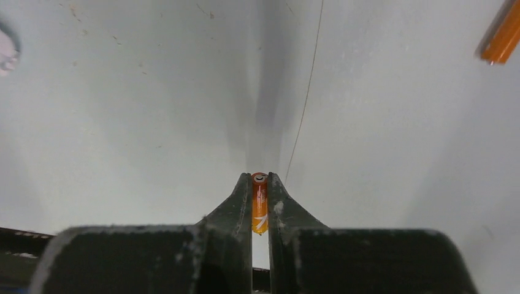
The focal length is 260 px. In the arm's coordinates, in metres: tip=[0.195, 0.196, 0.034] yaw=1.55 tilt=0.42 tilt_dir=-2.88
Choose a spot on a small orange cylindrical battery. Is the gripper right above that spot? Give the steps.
Small orange cylindrical battery: pixel (506, 38)
Where the gripper would land: (266, 156)
Offset right in the picture ≈ 0.111 m
Offset up in the picture ≈ 0.074 m
Picture right, in the arm's axes = (cos(yaw), sin(yaw)) = (cos(1.55), sin(1.55)) = (0.021, 1.000)
Picture up, in the arm's axes = (-sin(yaw), cos(yaw)) = (-1.000, 0.021)
Move = offset right × picture right + offset up × picture up = 0.111 × (0.021, 1.000) + 0.074 × (-1.000, 0.021) = (-0.072, 0.113) m
New position = tip + move = (0.195, 0.196) + (-0.072, 0.113) = (0.123, 0.309) m
Distance to move = √((-0.072)² + 0.113²) = 0.134 m
Lined up (within 0.02 m)? 0.134 ≥ 0.02, so no
